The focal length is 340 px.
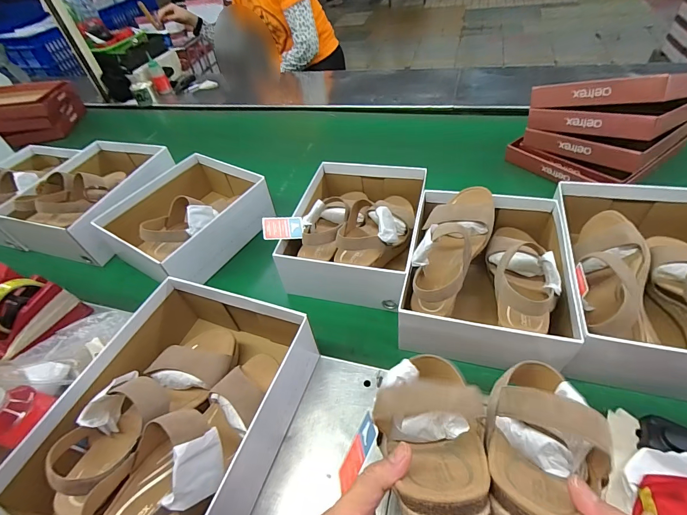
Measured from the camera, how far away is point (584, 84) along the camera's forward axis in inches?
25.15

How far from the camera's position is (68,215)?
0.742m

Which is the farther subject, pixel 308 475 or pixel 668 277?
pixel 668 277

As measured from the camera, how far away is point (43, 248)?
2.635 feet

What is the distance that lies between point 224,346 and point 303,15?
1302mm

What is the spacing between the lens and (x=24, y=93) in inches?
55.02

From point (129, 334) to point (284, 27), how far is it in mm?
1366

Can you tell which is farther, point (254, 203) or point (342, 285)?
point (254, 203)

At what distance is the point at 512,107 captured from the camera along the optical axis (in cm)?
98.8

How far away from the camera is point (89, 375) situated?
0.423 meters

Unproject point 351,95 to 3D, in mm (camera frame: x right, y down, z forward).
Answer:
(27, -544, 1158)

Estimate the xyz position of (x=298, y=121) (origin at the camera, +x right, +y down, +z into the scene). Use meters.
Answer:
(-0.136, -0.410, 1.039)

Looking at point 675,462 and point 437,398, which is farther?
point 675,462

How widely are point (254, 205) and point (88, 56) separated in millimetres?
1113

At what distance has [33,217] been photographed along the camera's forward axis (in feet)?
2.446

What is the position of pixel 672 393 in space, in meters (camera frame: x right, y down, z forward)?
(0.484, 0.199, 0.507)

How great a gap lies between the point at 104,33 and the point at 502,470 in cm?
174.4

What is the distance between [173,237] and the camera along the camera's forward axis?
2.096 ft

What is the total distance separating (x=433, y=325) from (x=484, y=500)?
1.023 feet

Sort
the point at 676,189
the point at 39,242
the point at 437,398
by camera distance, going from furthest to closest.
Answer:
the point at 39,242 → the point at 676,189 → the point at 437,398

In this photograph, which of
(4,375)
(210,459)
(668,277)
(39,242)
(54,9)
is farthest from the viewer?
(54,9)

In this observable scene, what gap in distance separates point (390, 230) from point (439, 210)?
8.8 cm

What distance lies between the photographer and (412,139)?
3.429 feet
